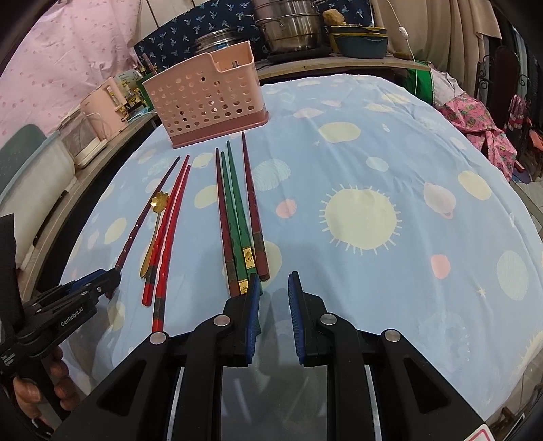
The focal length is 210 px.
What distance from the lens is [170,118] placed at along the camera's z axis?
0.297 m

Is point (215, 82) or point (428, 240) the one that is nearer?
point (428, 240)

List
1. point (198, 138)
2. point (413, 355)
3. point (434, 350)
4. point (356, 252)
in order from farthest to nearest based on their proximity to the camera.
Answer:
point (198, 138), point (356, 252), point (434, 350), point (413, 355)

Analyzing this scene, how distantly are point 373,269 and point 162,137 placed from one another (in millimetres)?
493

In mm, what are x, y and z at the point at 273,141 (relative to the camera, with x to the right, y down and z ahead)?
(1, -113, 257)

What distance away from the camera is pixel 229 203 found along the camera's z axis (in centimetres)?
20.1

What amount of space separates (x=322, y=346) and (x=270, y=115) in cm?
35.0

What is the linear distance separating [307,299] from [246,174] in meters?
0.167

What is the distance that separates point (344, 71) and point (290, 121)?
516 mm

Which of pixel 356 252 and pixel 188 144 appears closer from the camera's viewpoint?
pixel 356 252

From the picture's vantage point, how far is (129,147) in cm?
56.8

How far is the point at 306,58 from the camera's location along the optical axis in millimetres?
662

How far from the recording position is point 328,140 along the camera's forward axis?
23.0cm

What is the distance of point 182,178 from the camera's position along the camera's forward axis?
262 millimetres

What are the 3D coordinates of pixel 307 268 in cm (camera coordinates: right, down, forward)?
(2.4, 2.8, 14.2)

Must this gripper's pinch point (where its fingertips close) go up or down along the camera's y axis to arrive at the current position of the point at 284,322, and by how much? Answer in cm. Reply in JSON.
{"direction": "down", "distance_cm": 2.2}

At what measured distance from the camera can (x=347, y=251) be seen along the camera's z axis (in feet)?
0.466

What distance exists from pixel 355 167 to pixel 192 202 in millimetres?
177

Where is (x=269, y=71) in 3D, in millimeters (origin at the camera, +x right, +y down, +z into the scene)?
(-13, -555, 593)

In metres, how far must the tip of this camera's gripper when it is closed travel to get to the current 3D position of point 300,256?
0.032

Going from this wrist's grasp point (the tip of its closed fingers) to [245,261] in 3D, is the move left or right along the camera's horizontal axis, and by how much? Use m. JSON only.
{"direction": "left", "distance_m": 0.022}

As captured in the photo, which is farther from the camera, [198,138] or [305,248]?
[198,138]

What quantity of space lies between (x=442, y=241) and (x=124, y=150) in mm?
796

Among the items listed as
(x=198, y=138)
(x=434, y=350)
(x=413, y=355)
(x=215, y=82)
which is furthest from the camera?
(x=198, y=138)

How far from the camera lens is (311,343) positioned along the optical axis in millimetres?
68

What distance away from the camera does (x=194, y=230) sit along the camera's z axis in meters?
0.194

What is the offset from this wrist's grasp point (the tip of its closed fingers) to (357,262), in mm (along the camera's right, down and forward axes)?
(57, -13, 6)
